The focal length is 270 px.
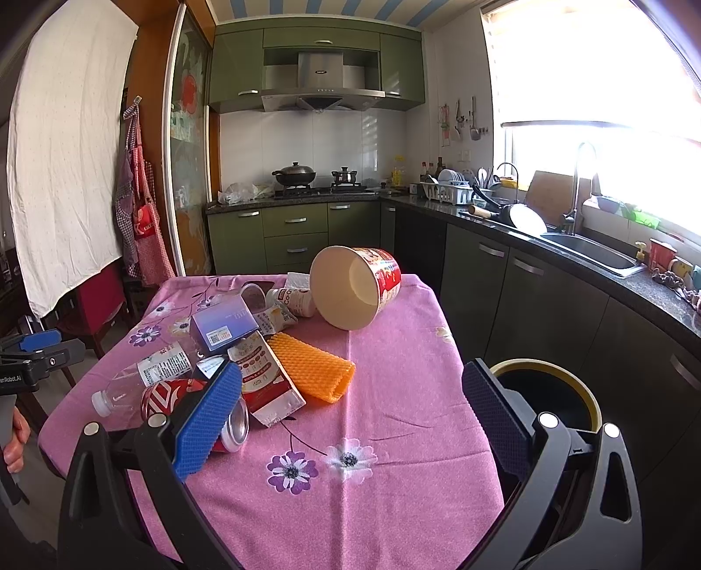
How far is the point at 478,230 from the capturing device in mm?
919

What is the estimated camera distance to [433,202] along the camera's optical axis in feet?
4.92

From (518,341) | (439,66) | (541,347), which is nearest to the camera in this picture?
(541,347)

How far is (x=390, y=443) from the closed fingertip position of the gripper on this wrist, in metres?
0.16

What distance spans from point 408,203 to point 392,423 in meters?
1.41

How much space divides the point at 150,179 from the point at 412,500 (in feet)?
5.08

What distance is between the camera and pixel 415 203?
59.29 inches

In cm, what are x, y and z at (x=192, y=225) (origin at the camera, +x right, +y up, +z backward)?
(-96.1, 39.8, -144.7)

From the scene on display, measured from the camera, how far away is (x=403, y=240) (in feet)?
5.30

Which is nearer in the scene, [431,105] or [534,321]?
[534,321]

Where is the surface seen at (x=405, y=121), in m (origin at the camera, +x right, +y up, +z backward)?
(0.550, 1.589, -2.159)

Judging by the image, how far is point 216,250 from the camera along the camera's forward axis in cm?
176.1

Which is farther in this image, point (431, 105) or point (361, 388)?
point (431, 105)

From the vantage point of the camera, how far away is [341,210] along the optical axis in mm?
1868

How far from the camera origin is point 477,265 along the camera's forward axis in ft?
3.15

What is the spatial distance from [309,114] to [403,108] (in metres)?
0.85

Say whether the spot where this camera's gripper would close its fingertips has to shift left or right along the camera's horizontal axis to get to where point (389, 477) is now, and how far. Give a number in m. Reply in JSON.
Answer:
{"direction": "right", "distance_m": 0.036}

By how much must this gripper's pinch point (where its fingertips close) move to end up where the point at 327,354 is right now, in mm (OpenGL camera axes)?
(-26, -43, -191)

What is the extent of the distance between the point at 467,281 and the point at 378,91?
5.223ft

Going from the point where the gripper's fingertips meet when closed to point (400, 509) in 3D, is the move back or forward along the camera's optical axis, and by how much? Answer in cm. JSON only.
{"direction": "forward", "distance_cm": 3.7}

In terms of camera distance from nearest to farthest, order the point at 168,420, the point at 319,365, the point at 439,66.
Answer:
the point at 168,420, the point at 319,365, the point at 439,66

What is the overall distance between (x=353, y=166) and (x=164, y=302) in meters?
2.09

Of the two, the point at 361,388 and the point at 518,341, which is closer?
the point at 361,388

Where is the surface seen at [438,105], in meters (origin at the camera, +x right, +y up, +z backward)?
(0.735, 1.483, -1.721)

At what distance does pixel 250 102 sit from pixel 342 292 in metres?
2.03

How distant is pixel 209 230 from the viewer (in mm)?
1687

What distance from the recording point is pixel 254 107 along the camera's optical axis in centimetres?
177.1
